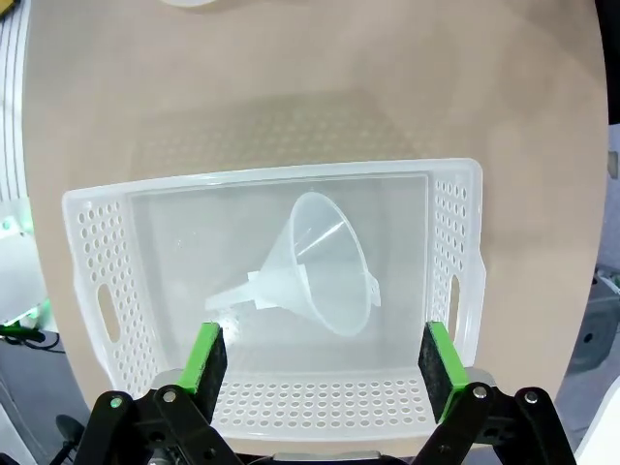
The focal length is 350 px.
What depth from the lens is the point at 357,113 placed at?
257 mm

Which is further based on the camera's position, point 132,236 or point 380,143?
point 132,236

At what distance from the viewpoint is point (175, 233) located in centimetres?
29.3

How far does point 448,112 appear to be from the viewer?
25.1cm

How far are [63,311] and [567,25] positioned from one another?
605mm

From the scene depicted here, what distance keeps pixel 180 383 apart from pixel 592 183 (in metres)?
0.360

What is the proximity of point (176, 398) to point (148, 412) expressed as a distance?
1.1cm

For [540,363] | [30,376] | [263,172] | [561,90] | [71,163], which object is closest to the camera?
[263,172]

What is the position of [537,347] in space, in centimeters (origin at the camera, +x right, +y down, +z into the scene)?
(23.6, 11.5, 30.5)

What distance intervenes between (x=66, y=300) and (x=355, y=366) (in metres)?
0.324

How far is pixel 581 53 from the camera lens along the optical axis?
0.222 metres

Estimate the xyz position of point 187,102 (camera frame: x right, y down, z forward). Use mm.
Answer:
(-105, -112, 261)

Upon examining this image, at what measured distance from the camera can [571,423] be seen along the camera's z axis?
1382 millimetres

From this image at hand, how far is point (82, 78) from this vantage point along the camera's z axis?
258 millimetres

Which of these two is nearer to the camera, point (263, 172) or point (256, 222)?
point (263, 172)

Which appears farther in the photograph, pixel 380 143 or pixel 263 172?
pixel 380 143

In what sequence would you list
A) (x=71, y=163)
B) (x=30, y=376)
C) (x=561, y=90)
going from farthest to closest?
(x=30, y=376), (x=71, y=163), (x=561, y=90)

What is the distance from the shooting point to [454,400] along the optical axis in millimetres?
97

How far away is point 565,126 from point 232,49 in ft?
0.966

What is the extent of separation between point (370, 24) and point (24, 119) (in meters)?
0.362

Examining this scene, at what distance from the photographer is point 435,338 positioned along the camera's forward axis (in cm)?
12.1

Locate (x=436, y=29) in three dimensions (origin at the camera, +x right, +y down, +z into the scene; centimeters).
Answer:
(9.7, -16.6, 23.2)

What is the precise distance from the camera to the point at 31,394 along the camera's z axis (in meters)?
1.529
